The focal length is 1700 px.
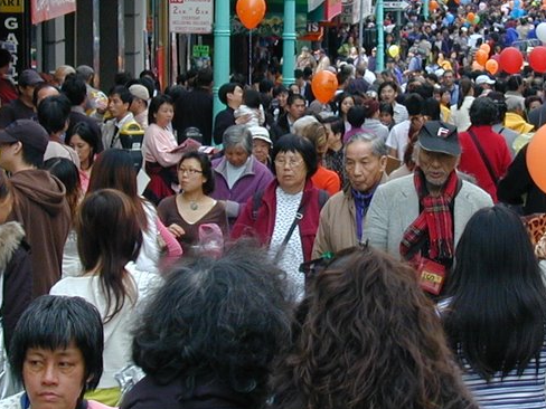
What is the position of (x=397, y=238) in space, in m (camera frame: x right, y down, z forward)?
(0.58, 0.16, 7.88)

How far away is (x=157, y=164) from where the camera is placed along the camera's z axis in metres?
12.5

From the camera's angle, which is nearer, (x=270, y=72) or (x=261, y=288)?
(x=261, y=288)

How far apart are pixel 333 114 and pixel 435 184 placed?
821 centimetres

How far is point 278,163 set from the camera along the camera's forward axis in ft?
30.9

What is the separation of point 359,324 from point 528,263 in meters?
1.62

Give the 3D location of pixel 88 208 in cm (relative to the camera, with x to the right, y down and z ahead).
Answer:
(-62, 1, 576)

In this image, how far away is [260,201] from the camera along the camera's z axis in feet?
32.3

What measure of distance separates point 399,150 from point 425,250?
273 inches

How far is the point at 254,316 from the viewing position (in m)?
3.65

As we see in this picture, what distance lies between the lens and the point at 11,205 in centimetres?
679

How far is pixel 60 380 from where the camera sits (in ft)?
13.7

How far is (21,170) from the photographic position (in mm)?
8704

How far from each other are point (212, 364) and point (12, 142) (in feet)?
18.2

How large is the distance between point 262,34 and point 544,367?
3221 centimetres

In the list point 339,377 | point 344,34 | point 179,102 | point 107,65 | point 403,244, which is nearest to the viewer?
point 339,377

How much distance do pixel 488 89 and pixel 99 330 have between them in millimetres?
16904

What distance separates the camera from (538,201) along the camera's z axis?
923 cm

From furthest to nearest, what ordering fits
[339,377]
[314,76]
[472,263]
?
1. [314,76]
2. [472,263]
3. [339,377]

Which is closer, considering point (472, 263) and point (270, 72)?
point (472, 263)

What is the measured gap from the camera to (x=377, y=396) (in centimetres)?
335

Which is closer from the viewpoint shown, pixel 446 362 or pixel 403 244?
pixel 446 362

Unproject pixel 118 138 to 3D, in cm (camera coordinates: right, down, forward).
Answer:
(-129, -56, 1422)
